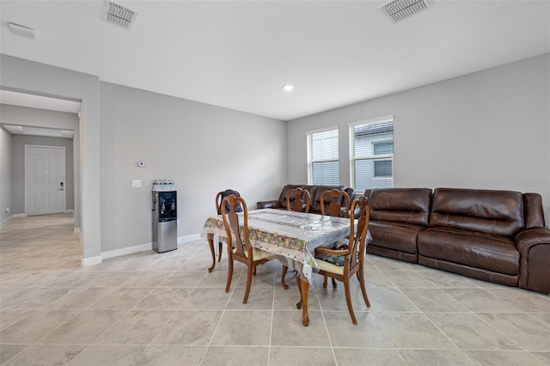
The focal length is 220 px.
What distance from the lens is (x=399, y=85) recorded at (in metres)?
3.80

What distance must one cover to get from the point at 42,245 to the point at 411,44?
22.0ft

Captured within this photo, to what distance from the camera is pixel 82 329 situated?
6.00 ft

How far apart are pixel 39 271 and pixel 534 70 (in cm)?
710

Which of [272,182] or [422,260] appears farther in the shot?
[272,182]

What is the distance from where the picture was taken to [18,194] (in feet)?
22.8

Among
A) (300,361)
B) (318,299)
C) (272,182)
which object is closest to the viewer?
(300,361)

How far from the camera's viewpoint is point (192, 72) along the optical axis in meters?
3.21

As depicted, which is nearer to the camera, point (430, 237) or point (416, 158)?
point (430, 237)

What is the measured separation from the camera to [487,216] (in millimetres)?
2938

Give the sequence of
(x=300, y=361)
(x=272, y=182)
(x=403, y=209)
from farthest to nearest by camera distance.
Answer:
(x=272, y=182)
(x=403, y=209)
(x=300, y=361)

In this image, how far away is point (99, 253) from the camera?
3.30 meters

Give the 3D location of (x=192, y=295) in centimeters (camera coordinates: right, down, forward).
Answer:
(-87, 120, 235)

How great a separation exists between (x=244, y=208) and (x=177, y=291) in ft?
4.24

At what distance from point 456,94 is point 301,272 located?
3.80m

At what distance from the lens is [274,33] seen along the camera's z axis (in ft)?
7.70

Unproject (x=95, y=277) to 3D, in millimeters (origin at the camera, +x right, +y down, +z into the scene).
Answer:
(-2287, 1201, 2824)

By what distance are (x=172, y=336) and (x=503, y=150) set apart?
461 cm

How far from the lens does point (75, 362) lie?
150 cm

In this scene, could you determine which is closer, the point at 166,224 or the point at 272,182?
the point at 166,224

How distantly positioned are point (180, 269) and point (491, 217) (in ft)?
13.9

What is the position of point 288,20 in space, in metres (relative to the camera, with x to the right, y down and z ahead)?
(0.13, -1.59, 2.16)

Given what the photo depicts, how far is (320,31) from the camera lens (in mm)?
2338
